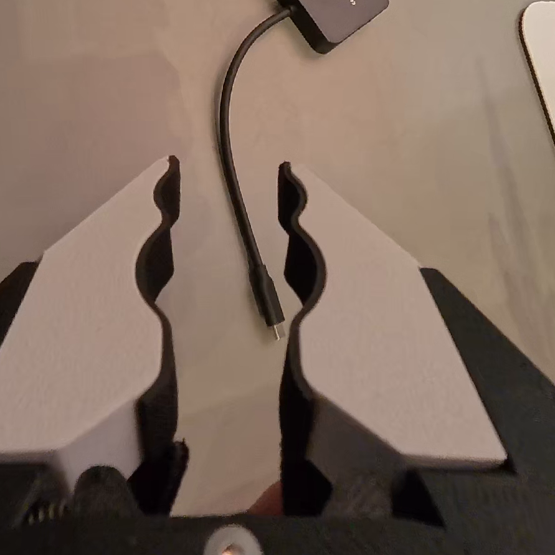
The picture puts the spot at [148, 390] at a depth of 7.1 cm.
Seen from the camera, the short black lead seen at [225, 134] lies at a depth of 23.2 cm.
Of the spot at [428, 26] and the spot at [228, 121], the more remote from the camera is the spot at [428, 26].
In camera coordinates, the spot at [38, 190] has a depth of 19.5 cm.
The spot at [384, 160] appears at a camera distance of 28.8 cm.
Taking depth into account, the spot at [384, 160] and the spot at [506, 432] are 23.5 cm apart.
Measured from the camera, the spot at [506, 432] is 7.2 cm away.
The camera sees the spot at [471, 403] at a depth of 7.5 cm.
